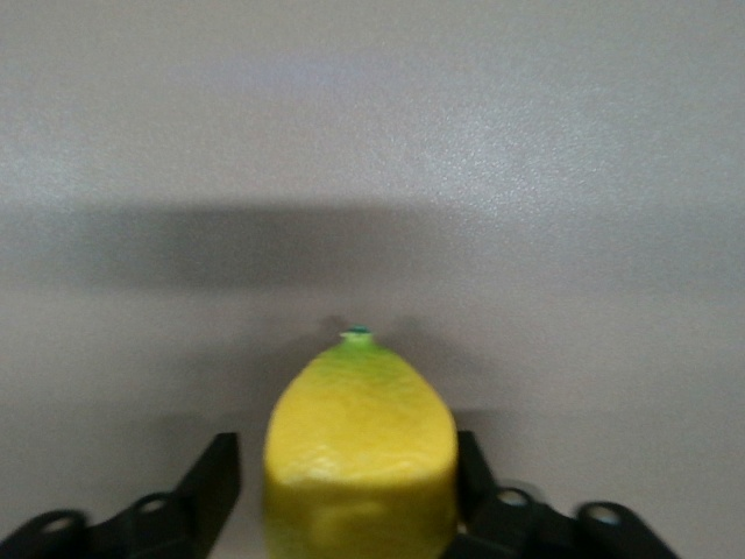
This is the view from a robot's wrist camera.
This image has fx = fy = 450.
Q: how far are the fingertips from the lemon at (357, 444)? 0.059m, roughly.
